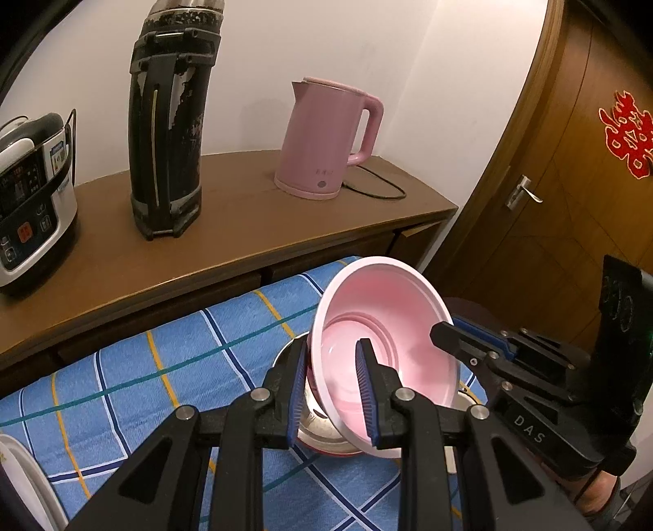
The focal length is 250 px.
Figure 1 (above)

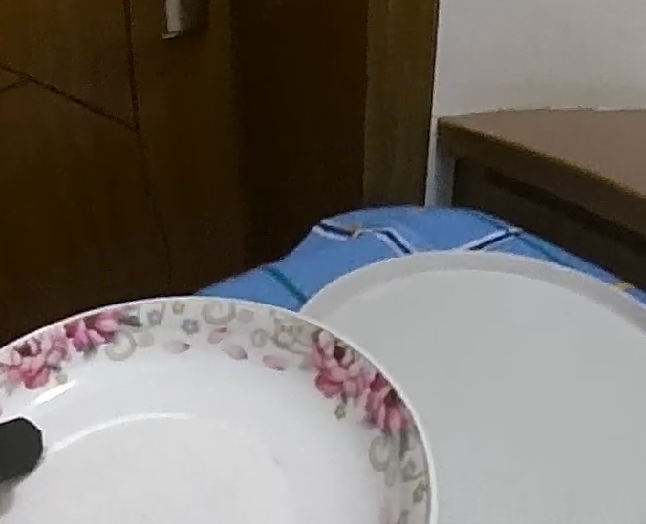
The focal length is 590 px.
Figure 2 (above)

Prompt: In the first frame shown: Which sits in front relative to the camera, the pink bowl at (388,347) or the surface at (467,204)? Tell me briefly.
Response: The nearer one is the pink bowl at (388,347).

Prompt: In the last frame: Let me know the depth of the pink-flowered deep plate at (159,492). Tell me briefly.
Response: 16.5 cm from the camera.

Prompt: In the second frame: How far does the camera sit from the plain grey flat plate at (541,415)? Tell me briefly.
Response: Close to 22.1 cm.

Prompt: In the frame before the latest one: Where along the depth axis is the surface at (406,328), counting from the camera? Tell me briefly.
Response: Around 17.7 cm.

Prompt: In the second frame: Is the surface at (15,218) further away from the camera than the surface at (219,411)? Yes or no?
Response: Yes

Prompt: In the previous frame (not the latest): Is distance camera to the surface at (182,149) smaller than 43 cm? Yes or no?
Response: Yes

